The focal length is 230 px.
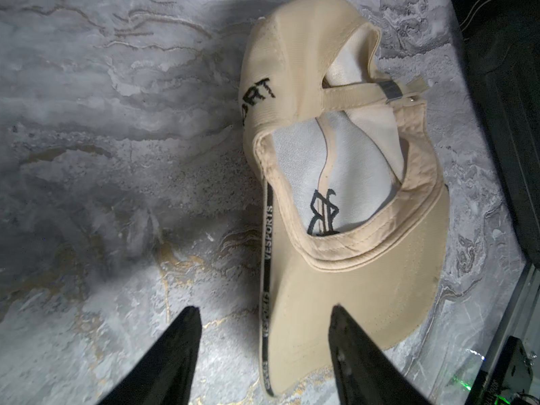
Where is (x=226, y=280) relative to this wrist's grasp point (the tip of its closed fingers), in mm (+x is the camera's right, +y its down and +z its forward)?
(-28, 3, 58)

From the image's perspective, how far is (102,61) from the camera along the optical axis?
12.5cm

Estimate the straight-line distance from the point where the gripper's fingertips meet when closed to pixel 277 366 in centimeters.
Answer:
4.5

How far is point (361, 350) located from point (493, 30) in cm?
40.9

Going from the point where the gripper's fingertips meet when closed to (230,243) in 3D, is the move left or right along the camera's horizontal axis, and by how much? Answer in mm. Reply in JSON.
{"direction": "left", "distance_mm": 26}

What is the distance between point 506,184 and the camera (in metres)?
0.365

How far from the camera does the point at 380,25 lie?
0.243 meters

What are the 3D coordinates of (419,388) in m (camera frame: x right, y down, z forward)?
(0.154, 0.180, 0.246)

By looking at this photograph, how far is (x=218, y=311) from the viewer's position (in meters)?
0.153

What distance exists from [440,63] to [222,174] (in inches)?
12.99

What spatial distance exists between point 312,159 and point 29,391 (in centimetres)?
20.3

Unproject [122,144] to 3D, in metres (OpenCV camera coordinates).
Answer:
(-0.086, -0.032, 0.129)

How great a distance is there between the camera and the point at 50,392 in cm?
11.4

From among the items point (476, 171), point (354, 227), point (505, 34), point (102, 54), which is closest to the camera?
point (102, 54)

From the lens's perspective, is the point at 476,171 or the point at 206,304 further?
the point at 476,171

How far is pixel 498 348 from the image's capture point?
0.330m

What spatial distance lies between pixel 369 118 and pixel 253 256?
0.460ft

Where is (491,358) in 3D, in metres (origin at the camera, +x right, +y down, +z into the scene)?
(0.297, 0.195, 0.321)

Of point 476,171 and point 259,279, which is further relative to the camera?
point 476,171

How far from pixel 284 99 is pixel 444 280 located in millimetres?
293

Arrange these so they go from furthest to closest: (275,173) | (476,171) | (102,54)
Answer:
(476,171)
(102,54)
(275,173)

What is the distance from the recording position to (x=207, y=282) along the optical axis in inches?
5.89

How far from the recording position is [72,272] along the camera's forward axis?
118 millimetres

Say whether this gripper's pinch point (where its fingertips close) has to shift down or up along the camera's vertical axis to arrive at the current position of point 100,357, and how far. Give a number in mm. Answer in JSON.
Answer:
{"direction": "down", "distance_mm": 32}

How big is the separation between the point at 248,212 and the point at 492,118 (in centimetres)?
38.0

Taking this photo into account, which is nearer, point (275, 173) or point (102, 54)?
point (275, 173)

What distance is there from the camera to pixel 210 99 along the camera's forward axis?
153 mm
